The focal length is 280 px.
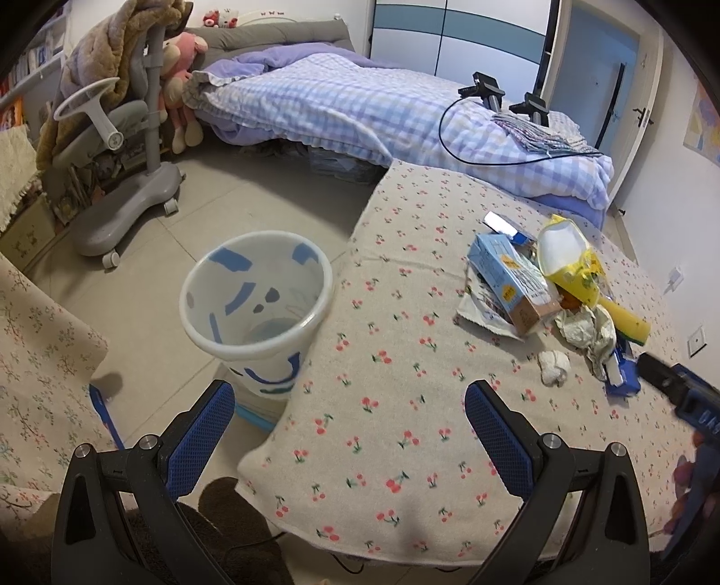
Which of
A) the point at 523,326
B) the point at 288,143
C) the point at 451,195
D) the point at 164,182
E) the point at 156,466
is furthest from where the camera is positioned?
the point at 288,143

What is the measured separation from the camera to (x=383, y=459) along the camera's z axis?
185 millimetres

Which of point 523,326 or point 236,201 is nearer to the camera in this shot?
point 523,326

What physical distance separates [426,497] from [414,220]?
338mm

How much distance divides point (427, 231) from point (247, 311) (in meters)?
0.301

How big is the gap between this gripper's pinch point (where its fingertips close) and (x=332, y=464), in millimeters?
101

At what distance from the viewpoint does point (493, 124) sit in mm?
475

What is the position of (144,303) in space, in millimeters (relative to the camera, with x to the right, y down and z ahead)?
(-587, -2, 620)

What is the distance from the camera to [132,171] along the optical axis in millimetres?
1021

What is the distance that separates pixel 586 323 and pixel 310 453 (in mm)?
327

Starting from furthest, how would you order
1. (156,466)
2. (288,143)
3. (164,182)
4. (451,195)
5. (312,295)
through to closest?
(288,143), (164,182), (451,195), (312,295), (156,466)

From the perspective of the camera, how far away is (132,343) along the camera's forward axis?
1.791ft

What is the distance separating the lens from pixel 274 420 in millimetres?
373

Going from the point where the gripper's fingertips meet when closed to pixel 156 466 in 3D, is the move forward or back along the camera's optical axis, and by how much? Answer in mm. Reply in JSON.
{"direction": "back", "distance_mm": 78}

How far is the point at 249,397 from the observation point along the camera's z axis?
15.22 inches

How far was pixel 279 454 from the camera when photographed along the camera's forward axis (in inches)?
7.52

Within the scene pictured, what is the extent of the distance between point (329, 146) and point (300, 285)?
1.834 feet

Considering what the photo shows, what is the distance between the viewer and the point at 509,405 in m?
0.213

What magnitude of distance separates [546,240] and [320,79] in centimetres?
82.9

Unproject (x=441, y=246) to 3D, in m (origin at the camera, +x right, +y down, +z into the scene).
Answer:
(0.114, -0.074, 0.337)

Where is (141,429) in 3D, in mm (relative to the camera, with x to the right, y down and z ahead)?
(-459, 273, 427)

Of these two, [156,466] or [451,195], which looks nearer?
[156,466]

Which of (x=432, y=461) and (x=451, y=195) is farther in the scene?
(x=451, y=195)

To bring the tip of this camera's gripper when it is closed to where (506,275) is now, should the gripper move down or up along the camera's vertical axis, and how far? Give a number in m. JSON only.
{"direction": "up", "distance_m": 0.064}

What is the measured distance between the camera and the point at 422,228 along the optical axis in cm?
35.9

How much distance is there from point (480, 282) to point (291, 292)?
0.849ft

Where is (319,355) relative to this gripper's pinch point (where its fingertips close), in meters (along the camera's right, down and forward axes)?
(-0.030, 0.012, 0.116)
